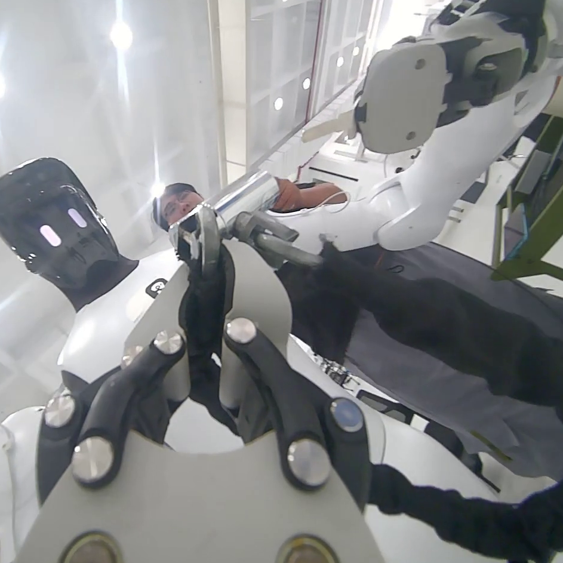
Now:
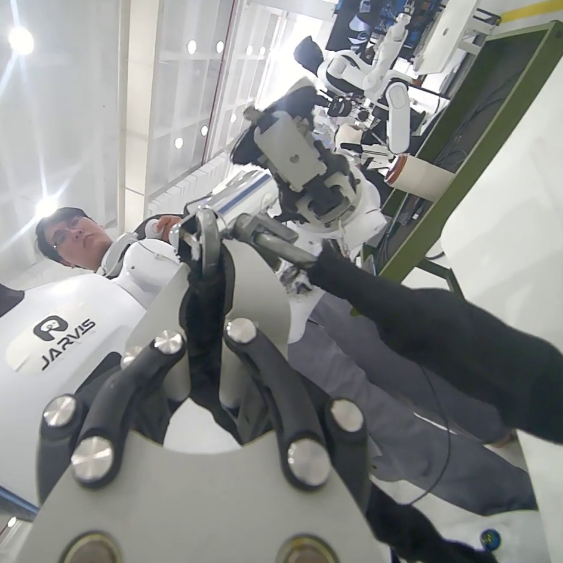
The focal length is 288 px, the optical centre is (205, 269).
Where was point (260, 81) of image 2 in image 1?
[370, 11]
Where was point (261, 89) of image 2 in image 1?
[372, 21]
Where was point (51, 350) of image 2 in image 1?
hidden
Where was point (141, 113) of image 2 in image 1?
[236, 80]
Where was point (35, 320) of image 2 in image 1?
[147, 283]
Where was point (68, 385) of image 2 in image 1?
hidden
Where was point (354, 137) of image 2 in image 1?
hidden
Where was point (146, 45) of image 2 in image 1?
[236, 6]
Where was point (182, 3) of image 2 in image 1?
out of view
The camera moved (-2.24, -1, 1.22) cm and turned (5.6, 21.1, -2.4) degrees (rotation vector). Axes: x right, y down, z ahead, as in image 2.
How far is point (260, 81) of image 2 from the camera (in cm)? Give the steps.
Same point in image 1: (370, 11)
Lens distortion: too large to triangulate
Depth ≈ 657.5 cm
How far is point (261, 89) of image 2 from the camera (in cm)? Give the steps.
Same point in image 1: (372, 21)
Lens distortion: too large to triangulate
Depth ≈ 666.1 cm
